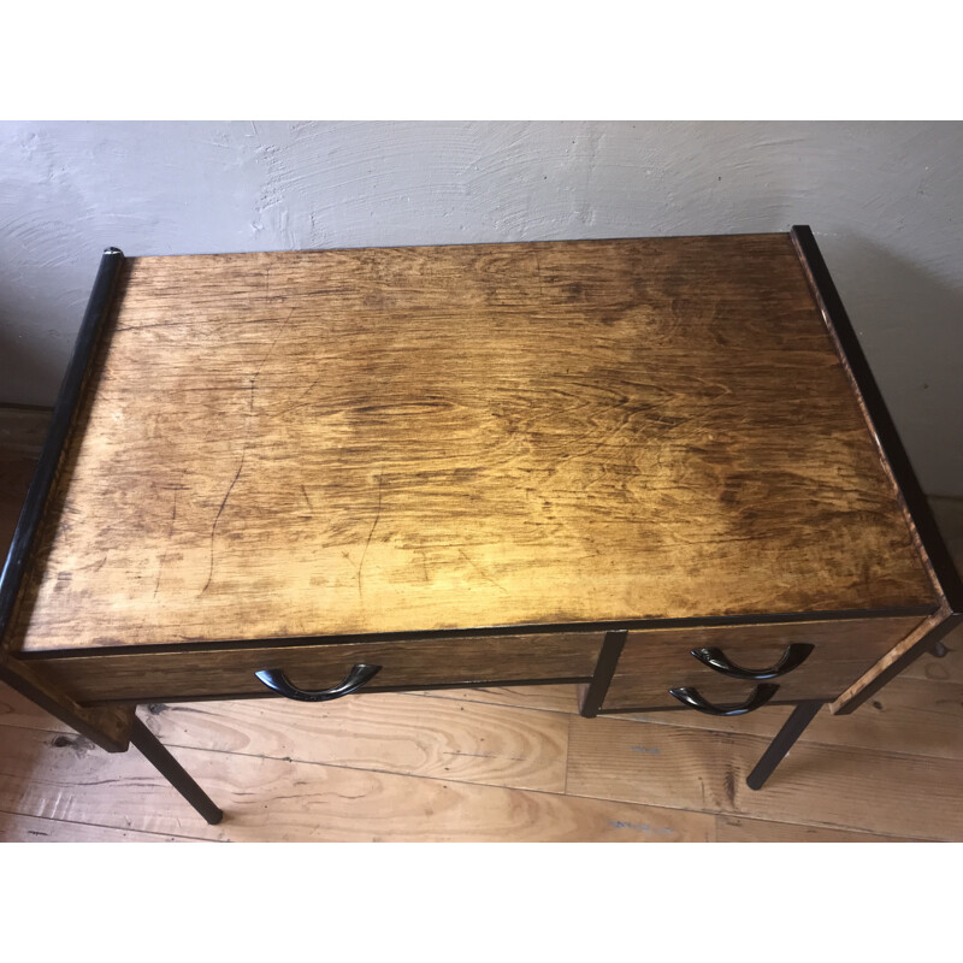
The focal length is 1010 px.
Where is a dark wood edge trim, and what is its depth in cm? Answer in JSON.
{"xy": [488, 633], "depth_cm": 107.4}
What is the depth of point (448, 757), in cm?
173.5
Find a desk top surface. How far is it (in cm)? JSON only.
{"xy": [467, 444], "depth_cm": 120.1}
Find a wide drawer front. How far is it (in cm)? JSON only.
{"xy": [325, 666], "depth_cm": 114.7}
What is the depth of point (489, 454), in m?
1.19
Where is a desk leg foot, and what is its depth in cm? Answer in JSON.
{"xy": [173, 772], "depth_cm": 148.1}
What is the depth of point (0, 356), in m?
1.89
